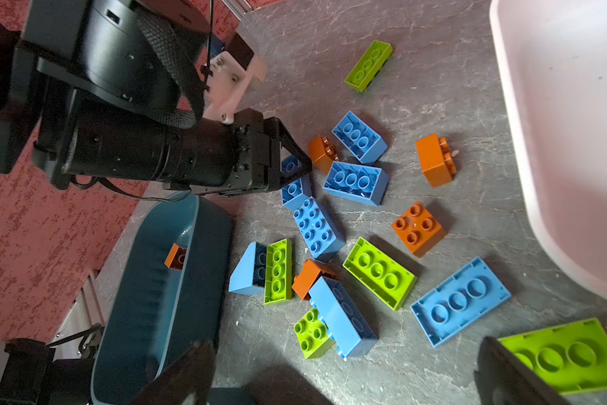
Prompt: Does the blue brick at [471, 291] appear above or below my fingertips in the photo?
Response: above

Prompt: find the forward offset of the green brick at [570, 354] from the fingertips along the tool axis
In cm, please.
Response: about 3.9 centimetres

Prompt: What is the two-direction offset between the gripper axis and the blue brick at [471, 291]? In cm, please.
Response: 9.8 centimetres right, 5.6 centimetres down

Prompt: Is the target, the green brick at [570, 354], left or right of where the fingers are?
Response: right

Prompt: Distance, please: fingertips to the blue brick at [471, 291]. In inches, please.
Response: about 5.6 inches

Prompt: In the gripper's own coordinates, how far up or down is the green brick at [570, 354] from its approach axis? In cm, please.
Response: 5.7 centimetres down

